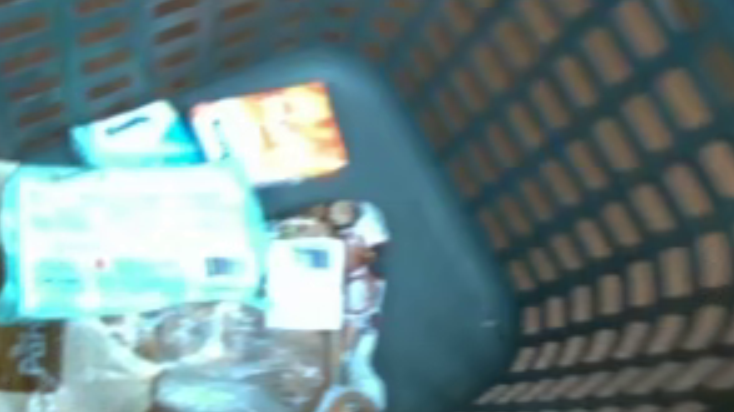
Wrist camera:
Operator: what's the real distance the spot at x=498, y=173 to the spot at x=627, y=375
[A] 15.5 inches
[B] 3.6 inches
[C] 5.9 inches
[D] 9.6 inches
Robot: [C] 5.9 inches
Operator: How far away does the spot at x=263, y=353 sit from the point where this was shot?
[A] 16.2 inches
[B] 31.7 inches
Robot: [A] 16.2 inches
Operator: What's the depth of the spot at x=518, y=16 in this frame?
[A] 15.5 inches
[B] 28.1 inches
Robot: [A] 15.5 inches
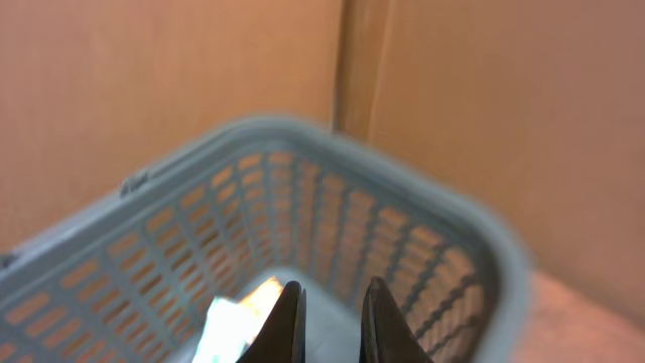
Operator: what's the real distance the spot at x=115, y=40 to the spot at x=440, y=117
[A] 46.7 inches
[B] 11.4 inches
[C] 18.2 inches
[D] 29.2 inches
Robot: [C] 18.2 inches
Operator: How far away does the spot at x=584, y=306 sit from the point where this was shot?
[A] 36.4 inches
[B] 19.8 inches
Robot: [B] 19.8 inches
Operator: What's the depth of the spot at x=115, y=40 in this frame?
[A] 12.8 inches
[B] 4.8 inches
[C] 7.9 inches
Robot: [A] 12.8 inches
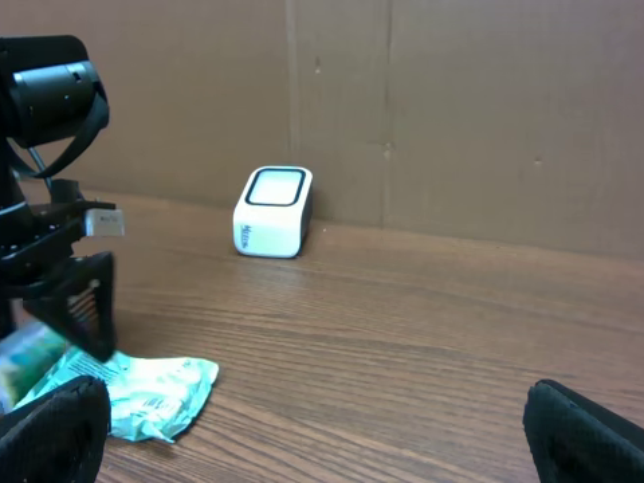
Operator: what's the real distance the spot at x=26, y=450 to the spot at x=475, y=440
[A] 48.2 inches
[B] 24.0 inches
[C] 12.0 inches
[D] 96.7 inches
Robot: [C] 12.0 inches
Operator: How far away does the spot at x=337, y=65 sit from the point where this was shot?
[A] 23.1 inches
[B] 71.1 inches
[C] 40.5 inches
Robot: [A] 23.1 inches
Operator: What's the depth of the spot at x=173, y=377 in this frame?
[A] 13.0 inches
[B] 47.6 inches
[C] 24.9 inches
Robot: [A] 13.0 inches
